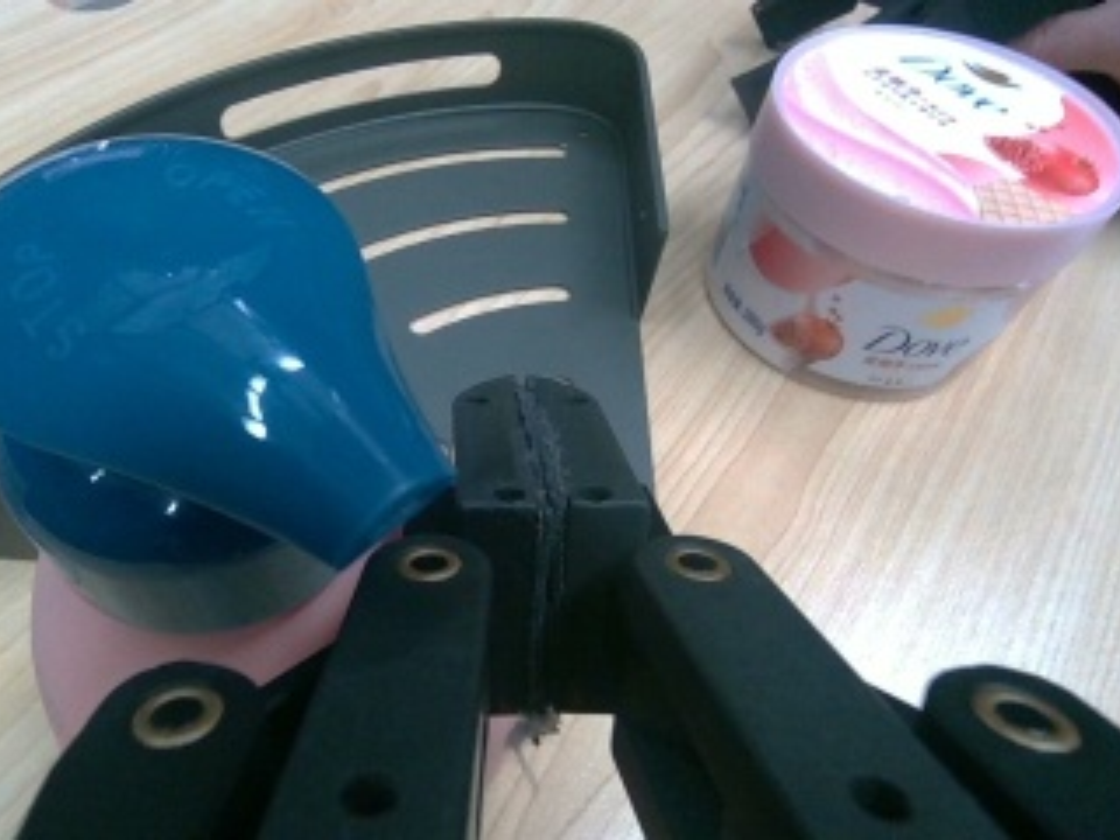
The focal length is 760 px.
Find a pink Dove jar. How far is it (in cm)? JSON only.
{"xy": [946, 166], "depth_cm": 19.5}
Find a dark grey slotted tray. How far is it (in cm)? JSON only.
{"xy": [516, 159], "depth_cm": 30.3}
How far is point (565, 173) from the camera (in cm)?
29.9
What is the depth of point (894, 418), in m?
0.238
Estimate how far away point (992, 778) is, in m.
0.053
